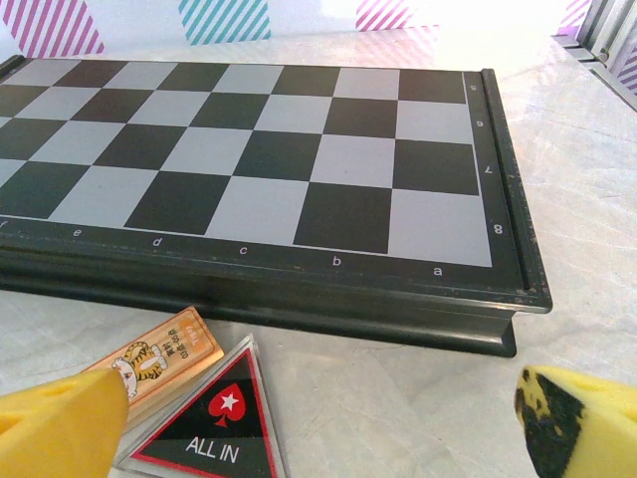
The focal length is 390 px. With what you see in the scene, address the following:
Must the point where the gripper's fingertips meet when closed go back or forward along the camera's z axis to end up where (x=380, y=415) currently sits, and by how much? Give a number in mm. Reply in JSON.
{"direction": "forward", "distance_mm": 64}

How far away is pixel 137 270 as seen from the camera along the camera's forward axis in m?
0.172

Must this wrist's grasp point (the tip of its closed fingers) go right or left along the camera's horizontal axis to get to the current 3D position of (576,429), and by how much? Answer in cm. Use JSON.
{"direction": "right", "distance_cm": 4.8}

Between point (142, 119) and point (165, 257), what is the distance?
0.114 m

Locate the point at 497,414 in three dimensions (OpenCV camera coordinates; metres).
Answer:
(0.073, 0.070, 0.155)

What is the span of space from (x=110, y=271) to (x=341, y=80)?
0.179 m

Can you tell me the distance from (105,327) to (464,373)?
0.169 metres

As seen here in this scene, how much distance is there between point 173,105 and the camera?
0.799 feet

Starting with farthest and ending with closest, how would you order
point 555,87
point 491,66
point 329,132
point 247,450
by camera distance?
1. point 491,66
2. point 555,87
3. point 329,132
4. point 247,450

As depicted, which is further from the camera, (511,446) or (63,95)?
(63,95)

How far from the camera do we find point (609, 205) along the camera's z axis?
0.740 ft

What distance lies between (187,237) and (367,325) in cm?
8.8

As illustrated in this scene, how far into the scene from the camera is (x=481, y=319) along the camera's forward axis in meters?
0.157

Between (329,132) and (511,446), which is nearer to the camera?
(511,446)

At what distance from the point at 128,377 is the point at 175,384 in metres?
0.019

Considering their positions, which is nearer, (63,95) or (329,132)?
(329,132)

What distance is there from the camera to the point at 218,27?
0.394 meters

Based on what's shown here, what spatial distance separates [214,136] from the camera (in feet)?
0.719

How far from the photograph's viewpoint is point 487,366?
0.550 ft

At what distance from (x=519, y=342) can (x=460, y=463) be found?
0.061m

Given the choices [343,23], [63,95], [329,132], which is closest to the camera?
[329,132]

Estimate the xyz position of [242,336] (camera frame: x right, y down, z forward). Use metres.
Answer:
(-0.033, 0.044, 0.181)

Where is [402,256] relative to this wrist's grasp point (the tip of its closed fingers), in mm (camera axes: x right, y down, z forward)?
(34, -29, 66)

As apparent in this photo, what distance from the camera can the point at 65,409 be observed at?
0.073 metres

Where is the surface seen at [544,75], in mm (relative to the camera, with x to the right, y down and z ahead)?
(194, -139, 326)

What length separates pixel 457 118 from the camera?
22.0 cm

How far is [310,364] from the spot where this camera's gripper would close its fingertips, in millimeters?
82
